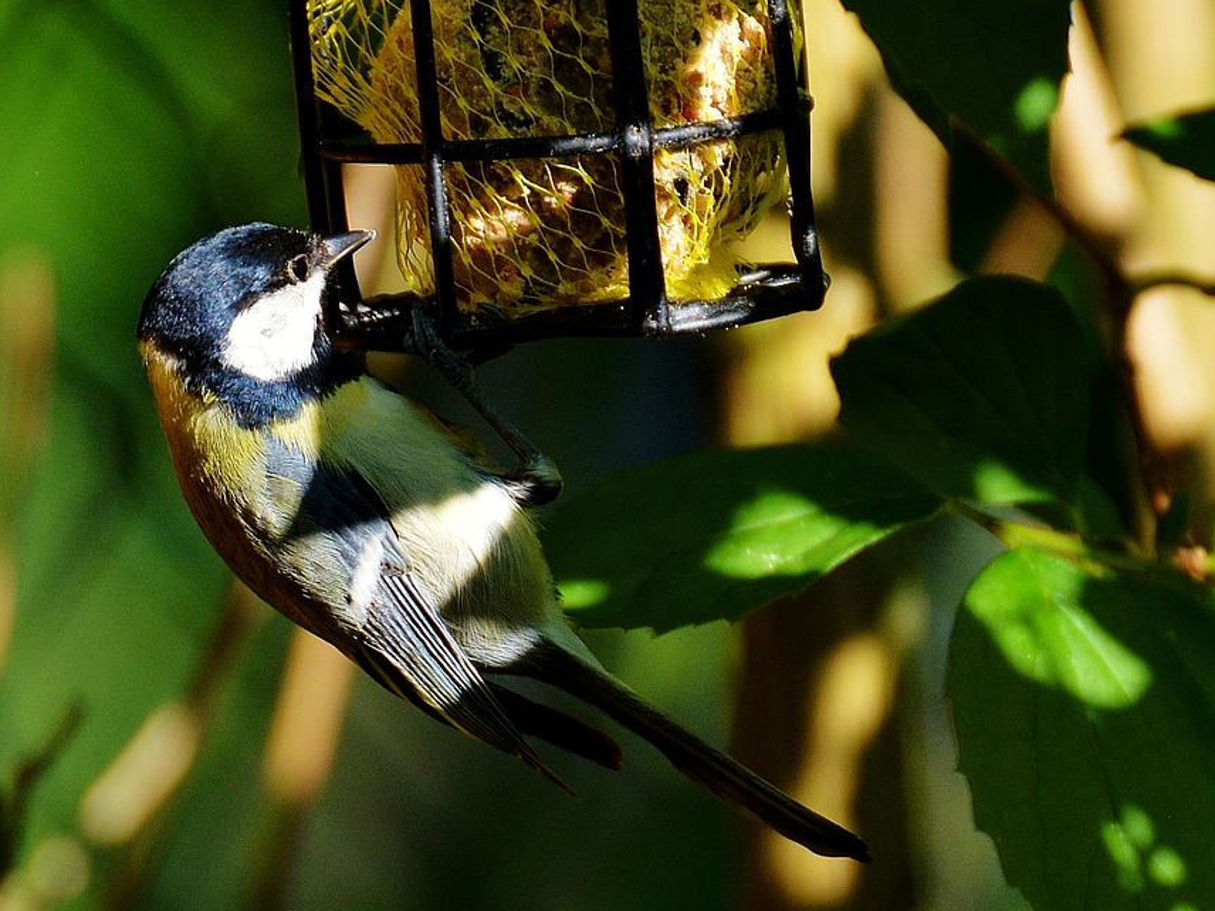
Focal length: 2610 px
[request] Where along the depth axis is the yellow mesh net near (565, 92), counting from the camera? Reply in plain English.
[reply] From the lens, the yellow mesh net near (565, 92) is about 370mm away.
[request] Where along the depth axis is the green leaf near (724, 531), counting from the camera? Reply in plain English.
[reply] From the lens, the green leaf near (724, 531) is about 349mm away.
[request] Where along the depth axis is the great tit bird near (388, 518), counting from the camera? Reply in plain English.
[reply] From the lens, the great tit bird near (388, 518) is about 445mm away.
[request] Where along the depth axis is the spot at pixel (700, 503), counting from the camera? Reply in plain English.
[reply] From the lens, the spot at pixel (700, 503) is about 354mm away.
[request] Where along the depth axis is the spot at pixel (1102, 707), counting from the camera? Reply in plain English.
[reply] From the lens, the spot at pixel (1102, 707) is about 327mm away.
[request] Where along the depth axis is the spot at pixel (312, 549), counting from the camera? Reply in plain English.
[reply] From the lens, the spot at pixel (312, 549) is about 437mm away.
